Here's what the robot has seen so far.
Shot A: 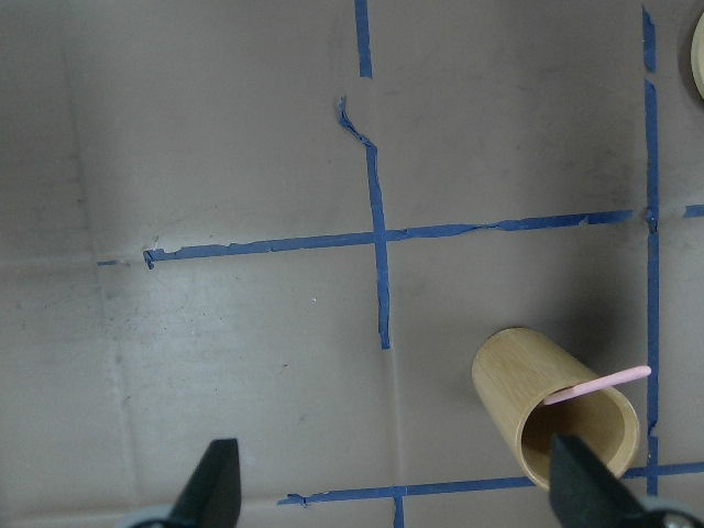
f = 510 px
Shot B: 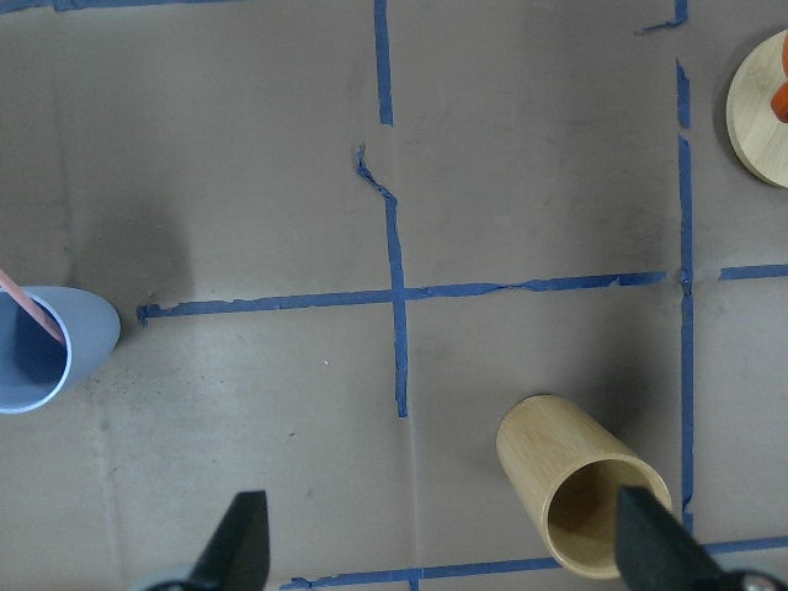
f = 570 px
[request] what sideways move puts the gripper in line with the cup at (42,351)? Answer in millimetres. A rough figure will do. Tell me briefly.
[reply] Something like 279 millimeters to the left.
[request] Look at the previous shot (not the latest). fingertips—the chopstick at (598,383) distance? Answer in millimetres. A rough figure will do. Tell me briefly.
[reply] roughly 215 millimeters
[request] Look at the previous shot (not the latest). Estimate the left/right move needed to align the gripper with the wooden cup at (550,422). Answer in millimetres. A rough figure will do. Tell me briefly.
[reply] Around 149 millimeters to the right.
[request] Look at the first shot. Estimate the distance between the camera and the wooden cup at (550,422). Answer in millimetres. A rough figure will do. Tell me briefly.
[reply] Looks like 420 millimeters.
